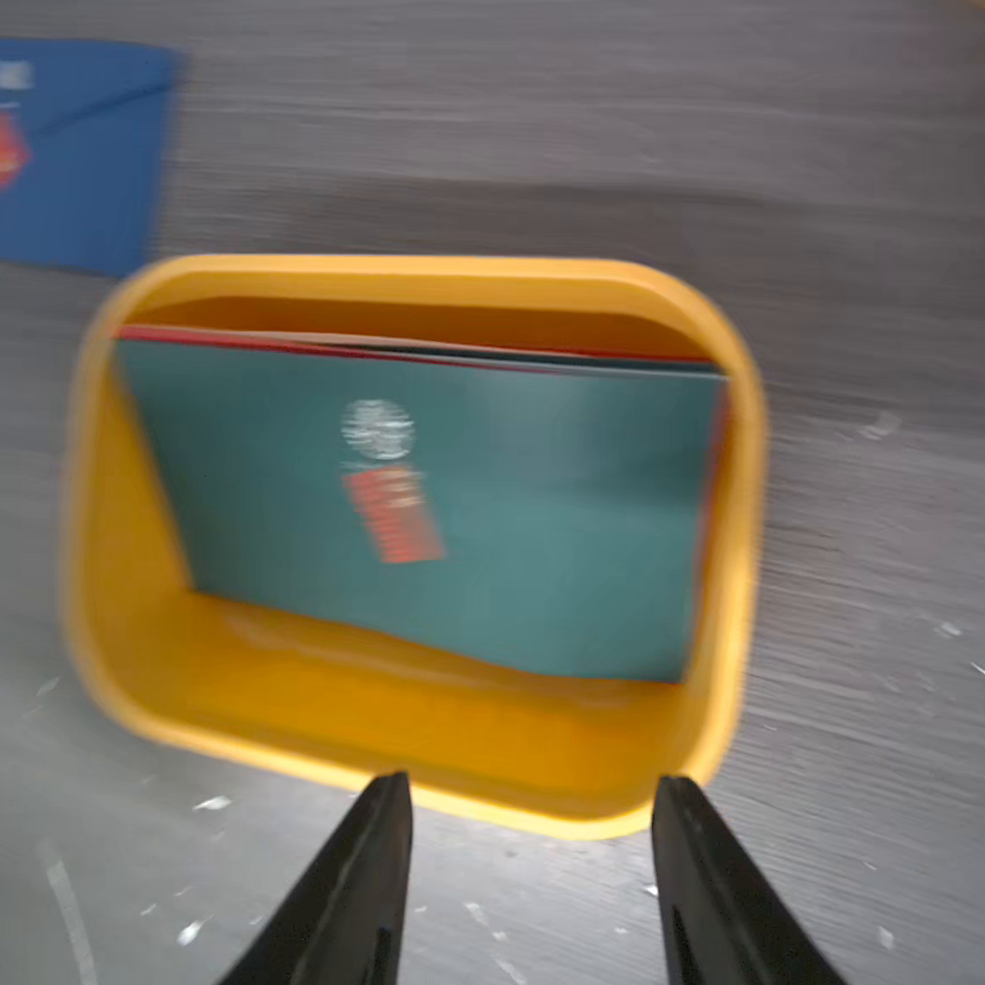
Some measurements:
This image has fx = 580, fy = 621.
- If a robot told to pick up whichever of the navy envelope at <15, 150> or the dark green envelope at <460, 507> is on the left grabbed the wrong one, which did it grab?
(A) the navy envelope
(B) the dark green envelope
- (B)
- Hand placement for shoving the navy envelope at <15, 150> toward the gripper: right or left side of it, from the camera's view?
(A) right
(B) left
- (B)
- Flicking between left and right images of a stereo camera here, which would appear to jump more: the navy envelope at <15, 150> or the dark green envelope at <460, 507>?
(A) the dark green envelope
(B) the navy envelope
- (A)
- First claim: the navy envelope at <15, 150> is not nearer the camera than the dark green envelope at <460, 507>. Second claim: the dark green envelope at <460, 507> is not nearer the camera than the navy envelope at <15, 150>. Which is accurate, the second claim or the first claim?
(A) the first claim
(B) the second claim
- (A)
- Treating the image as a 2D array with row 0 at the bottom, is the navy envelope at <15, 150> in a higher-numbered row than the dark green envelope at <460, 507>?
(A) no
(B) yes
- (B)
